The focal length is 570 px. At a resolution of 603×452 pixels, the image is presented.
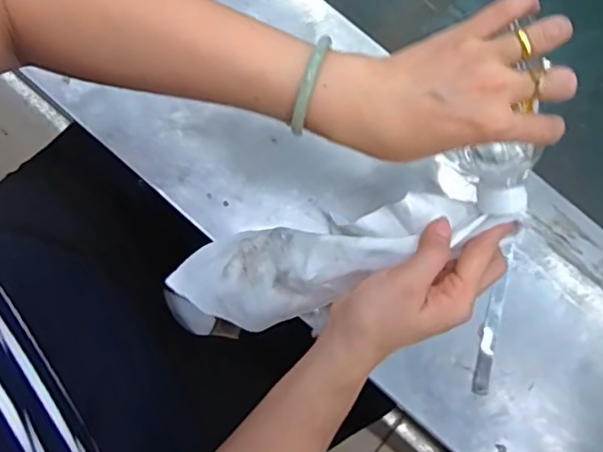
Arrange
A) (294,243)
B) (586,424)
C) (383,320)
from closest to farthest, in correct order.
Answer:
(383,320) → (294,243) → (586,424)

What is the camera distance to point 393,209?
0.39m

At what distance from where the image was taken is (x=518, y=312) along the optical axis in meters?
0.49

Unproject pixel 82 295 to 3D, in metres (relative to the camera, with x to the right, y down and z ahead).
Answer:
(-0.240, 0.076, 0.628)

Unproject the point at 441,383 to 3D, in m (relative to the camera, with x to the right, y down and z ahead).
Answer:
(0.116, 0.131, 0.479)

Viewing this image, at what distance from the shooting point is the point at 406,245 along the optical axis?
38.7cm

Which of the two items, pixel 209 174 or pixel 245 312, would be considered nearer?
pixel 245 312

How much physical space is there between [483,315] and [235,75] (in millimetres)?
299

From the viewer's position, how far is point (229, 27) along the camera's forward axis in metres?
0.32

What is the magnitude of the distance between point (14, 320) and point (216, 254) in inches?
6.32

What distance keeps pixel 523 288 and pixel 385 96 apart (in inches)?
10.01

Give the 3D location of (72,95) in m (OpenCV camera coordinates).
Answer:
(-0.201, -0.115, 0.497)

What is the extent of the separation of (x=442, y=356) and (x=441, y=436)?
63 mm

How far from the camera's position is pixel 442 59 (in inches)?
12.54

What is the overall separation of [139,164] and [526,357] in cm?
36.7

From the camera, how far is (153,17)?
0.30 meters

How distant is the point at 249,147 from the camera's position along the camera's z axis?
50.1 cm

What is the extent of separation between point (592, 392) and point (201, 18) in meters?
0.43

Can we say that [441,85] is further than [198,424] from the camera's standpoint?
No

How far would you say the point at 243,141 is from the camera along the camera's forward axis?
0.50 meters

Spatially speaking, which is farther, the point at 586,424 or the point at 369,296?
the point at 586,424

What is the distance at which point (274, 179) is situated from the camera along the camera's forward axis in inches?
19.61

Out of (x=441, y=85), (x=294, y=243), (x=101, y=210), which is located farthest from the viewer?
(x=101, y=210)
